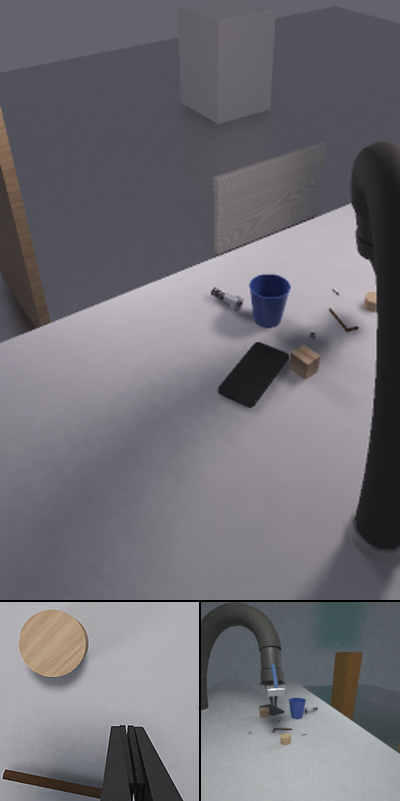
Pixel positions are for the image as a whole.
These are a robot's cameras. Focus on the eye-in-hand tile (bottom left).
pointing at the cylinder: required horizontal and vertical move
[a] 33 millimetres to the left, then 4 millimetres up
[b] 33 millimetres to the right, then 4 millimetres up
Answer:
a
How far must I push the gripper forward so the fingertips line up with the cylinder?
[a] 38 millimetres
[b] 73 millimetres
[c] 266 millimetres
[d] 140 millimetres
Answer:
b
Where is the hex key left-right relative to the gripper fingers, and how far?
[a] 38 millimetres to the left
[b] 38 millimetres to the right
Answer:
a
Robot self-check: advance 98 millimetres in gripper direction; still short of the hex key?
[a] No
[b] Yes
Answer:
a
